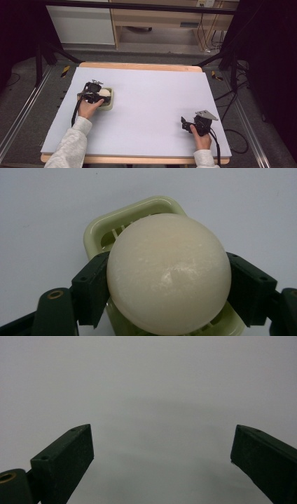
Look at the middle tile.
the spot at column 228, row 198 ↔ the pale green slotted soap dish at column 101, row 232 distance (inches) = 5.6
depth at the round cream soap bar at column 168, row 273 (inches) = 2.6
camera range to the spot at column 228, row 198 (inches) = 6.7
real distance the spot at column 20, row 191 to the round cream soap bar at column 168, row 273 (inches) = 8.1
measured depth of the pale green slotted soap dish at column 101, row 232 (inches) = 5.0
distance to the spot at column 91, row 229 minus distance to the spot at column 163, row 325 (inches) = 2.2
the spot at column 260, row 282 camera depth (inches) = 2.5
